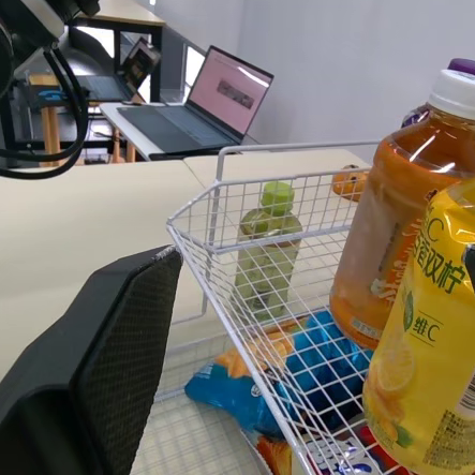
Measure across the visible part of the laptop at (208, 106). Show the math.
Real size ~ 34.8 cm
Endpoints: (155, 143), (263, 69)
Size in pixels = sqrt((263 - 155)**2 + (143 - 69)**2) = 131 px
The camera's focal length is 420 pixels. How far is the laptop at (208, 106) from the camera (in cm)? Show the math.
Distance = focal length * real size / size in pixels = 420 * 34.8 / 131 = 111.6 cm
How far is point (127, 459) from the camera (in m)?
0.07
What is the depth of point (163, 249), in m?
0.09
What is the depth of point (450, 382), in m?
0.16
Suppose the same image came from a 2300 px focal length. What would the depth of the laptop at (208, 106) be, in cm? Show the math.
Distance = focal length * real size / size in pixels = 2300 * 34.8 / 131 = 611.0 cm
